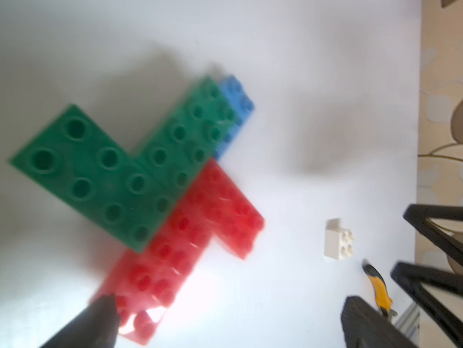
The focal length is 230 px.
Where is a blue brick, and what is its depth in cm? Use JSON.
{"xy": [241, 103], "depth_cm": 17.0}
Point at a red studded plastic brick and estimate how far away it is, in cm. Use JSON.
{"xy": [214, 199], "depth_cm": 14.1}
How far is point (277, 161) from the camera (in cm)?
22.9
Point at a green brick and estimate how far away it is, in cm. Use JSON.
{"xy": [72, 158], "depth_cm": 9.4}
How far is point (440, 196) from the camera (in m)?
0.540
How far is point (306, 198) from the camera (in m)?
0.262
